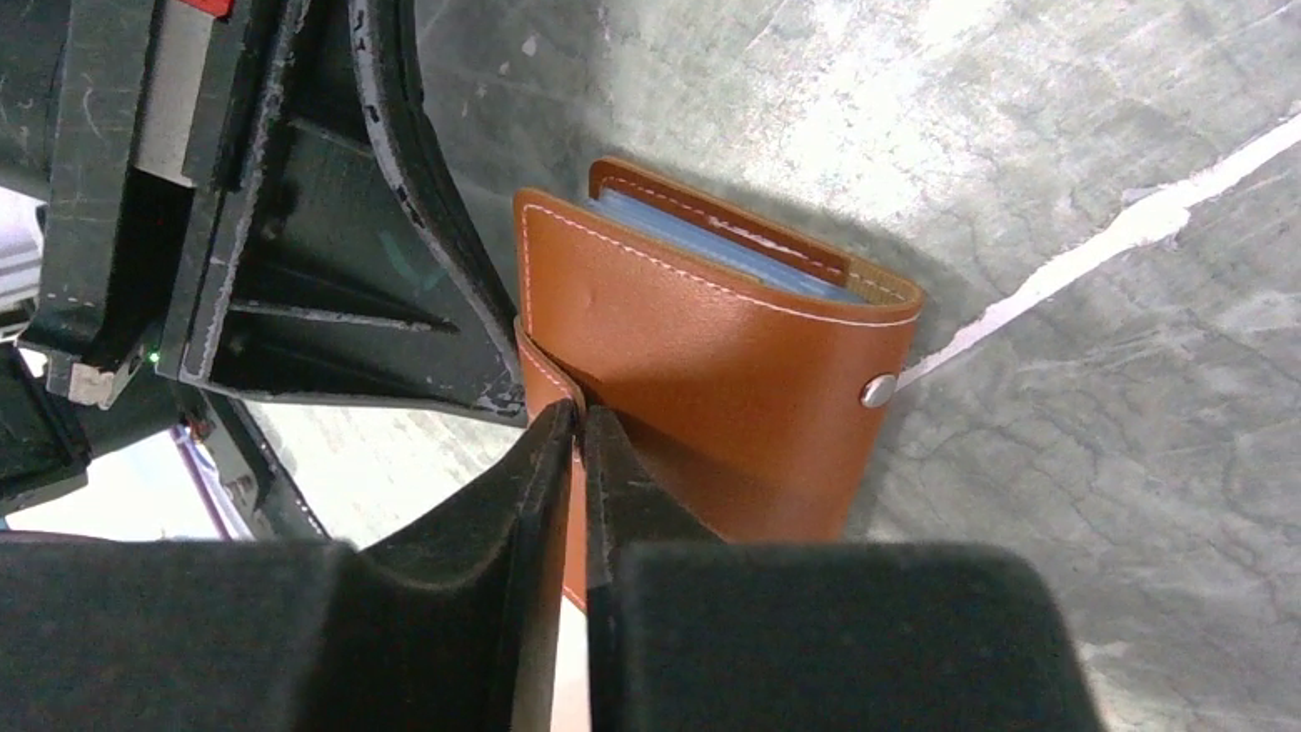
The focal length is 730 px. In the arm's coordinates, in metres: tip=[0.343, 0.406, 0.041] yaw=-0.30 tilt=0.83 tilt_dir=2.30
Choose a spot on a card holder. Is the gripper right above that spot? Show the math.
Card holder: pixel (738, 357)
Where the gripper would land: (658, 372)
Offset right in the image: about 0.032 m
Offset up in the image: about 0.023 m
Image right, in the arm's axes = (cos(yaw), sin(yaw)) = (cos(-0.30), sin(-0.30)) = (0.955, -0.296)
Image up, in the arm's axes = (-sin(yaw), cos(yaw)) = (0.296, 0.955)
Move = offset right * image right + offset up * image up = 0.032 * (0.955, -0.296) + 0.023 * (0.296, 0.955) = (0.037, 0.012) m
Goal = tip + move = (0.343, 0.406) + (0.037, 0.012) = (0.380, 0.418) m
Length of the move = sqrt(0.037^2 + 0.012^2) = 0.039 m
Lined up (within 0.02 m)? 0.039 >= 0.02, so no
